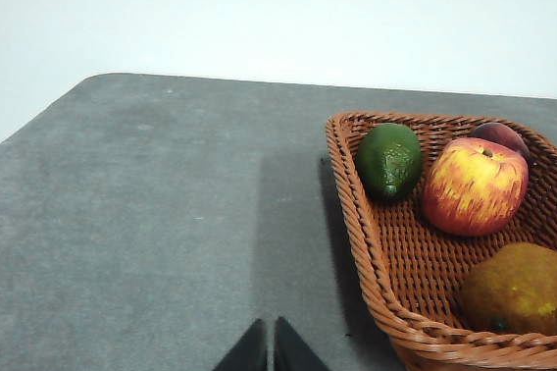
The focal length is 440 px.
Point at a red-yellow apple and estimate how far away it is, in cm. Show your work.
Pixel: (475, 185)
Edge pixels: (458, 235), (490, 141)
Size in the image = √((490 - 458)² + (235 - 141)²) = 99 px
Physical size ≈ 7.5 cm
Distance = focal length × physical size / size in the image = 440 × 7.5 / 99 = 33.3 cm
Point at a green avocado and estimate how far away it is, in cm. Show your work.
Pixel: (390, 160)
Edge pixels: (378, 125), (402, 200)
Size in the image = √((402 - 378)² + (200 - 125)²) = 79 px
Physical size ≈ 6.9 cm
Distance = focal length × physical size / size in the image = 440 × 6.9 / 79 = 38.4 cm
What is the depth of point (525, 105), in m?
0.68
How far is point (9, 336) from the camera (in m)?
0.26
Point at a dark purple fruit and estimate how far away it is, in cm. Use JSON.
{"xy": [501, 135], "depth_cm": 36.7}
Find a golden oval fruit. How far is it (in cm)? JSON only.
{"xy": [521, 288], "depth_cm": 24.0}
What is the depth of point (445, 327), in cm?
20.0
